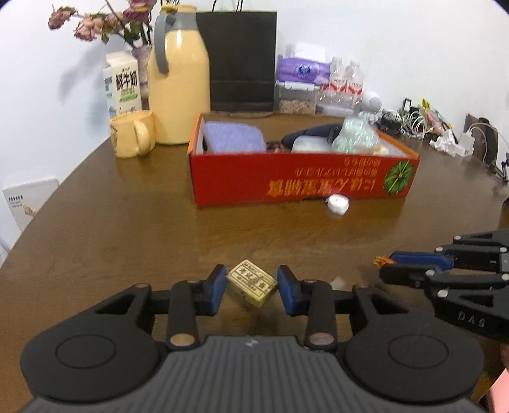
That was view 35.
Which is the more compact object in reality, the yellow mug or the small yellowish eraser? the small yellowish eraser
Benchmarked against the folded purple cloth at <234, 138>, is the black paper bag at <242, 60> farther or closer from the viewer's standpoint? farther
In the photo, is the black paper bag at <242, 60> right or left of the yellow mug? right
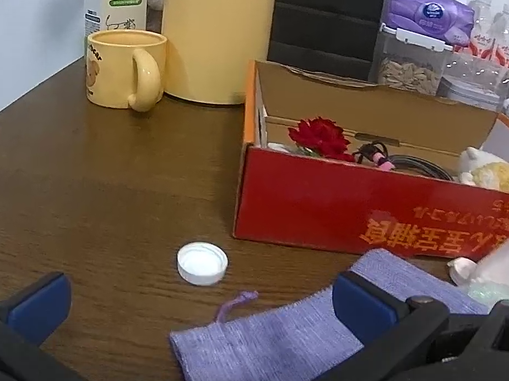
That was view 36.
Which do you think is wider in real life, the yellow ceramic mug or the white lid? the yellow ceramic mug
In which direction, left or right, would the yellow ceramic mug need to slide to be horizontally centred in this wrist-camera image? right
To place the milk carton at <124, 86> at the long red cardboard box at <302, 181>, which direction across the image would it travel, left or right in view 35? right
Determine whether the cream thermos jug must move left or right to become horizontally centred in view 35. right
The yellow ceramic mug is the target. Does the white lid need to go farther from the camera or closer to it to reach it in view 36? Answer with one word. farther
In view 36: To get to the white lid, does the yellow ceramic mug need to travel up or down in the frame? down
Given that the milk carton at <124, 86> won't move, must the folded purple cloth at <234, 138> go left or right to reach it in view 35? left
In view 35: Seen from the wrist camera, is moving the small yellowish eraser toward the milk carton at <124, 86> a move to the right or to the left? left
